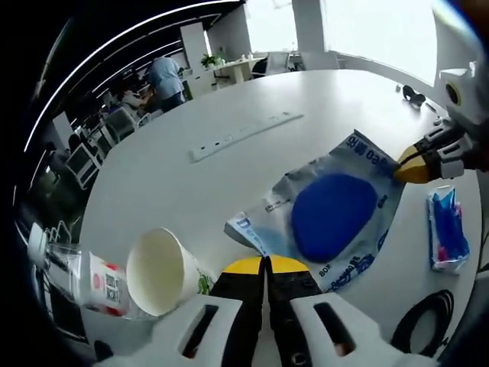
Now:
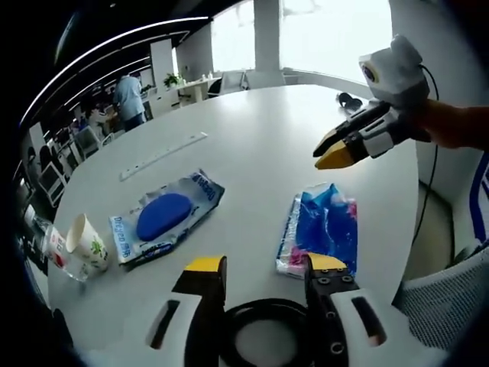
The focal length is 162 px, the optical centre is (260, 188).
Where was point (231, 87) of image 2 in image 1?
[277, 68]
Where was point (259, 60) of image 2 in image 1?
[302, 42]
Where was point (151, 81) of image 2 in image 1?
[185, 63]
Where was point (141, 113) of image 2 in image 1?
[180, 92]
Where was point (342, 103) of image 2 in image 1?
[406, 96]
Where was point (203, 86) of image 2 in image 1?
[244, 67]
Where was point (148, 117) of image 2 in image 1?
[186, 96]
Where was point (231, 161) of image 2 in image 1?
hidden
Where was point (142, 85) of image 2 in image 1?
[178, 66]
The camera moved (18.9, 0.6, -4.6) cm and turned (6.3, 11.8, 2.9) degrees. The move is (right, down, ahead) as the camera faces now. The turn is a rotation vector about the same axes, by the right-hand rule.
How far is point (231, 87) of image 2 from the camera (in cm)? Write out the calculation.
Same point in image 1: (277, 68)
Lens distortion: too large to triangulate
Depth: about 204.6 cm
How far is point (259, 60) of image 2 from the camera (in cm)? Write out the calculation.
Same point in image 1: (302, 42)
Lens distortion: too large to triangulate
Depth: about 228.4 cm
